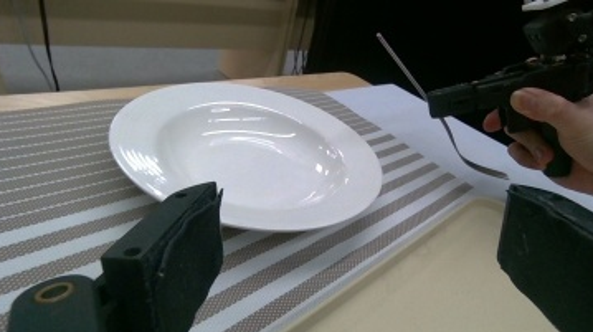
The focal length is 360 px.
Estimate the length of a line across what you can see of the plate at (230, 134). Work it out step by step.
Physical span: about 20.4 cm
Edge pixels: (109, 133), (380, 181)
Span in pixels = sqrt((380 - 109)^2 + (181 - 133)^2) = 275 px
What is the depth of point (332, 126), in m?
0.360
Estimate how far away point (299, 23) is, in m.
1.870
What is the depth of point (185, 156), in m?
0.292
